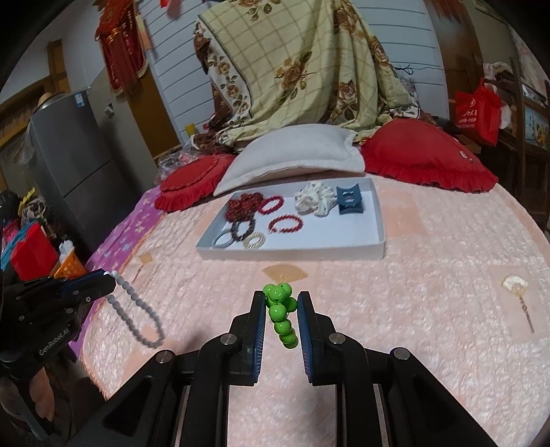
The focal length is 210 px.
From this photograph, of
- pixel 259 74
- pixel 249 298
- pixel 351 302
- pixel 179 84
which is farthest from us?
pixel 179 84

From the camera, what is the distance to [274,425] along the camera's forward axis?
162mm

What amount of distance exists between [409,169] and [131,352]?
0.693m

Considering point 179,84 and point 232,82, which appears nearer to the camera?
point 232,82

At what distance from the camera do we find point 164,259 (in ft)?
1.475

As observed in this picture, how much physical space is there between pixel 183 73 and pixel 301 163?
1.203 metres

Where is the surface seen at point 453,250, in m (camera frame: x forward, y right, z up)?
(0.247, 0.277, -0.010)

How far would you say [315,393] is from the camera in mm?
180

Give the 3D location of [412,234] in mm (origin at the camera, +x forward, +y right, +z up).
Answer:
(299, 224, 16)

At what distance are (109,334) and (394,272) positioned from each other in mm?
540

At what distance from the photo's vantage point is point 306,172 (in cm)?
53.1

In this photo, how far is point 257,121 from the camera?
3.095 ft

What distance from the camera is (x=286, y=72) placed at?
757mm

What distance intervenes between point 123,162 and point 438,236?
215.0 cm

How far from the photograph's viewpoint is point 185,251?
1.477 ft

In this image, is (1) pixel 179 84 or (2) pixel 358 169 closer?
(2) pixel 358 169

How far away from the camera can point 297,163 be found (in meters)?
0.491
